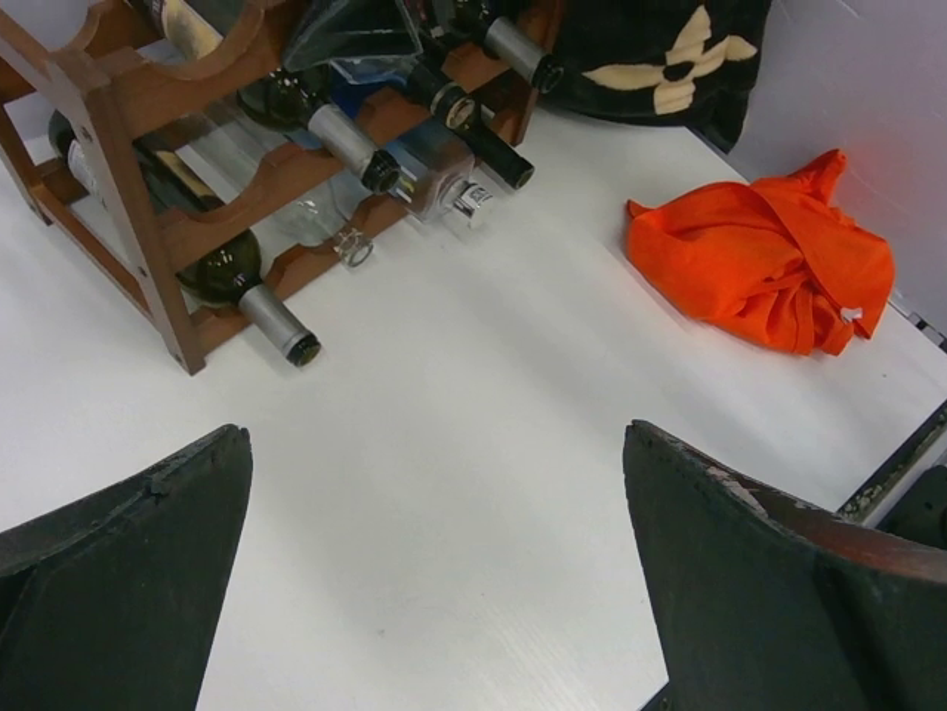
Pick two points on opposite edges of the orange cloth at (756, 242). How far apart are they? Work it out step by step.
Physical span ~ 15.8 cm
Edges: (742, 184), (783, 349)
Apparent span = sqrt((783 - 742)**2 + (349 - 184)**2) = 170 px
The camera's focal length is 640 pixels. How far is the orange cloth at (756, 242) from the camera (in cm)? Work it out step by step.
Depth = focal length * physical span / apparent span = 640 * 15.8 / 170 = 59.5 cm
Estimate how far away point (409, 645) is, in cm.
43.1
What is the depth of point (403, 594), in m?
0.45
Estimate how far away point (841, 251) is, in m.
0.60
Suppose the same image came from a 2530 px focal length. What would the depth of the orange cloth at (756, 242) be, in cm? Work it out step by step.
Depth = focal length * physical span / apparent span = 2530 * 15.8 / 170 = 235.1 cm
